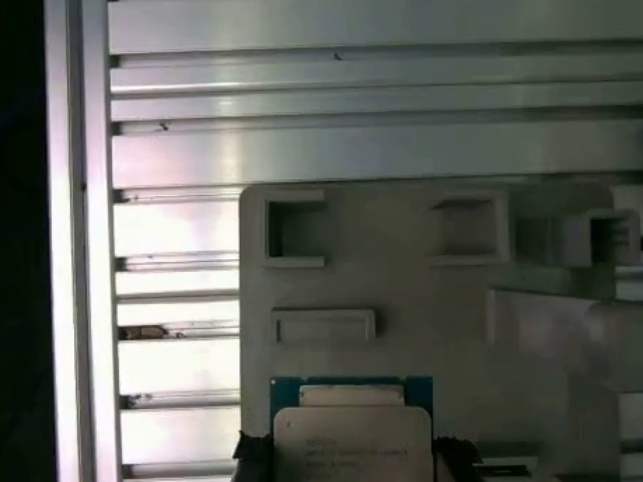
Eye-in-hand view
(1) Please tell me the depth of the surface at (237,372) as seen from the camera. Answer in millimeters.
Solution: ~318 mm
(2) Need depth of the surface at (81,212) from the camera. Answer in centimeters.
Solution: ~32.4 cm
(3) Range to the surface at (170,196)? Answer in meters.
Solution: ~0.324 m
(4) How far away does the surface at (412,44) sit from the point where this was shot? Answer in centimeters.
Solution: ~33.1 cm
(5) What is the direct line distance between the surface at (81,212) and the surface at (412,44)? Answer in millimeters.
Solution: ~219 mm
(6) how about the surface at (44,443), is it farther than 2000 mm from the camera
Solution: No
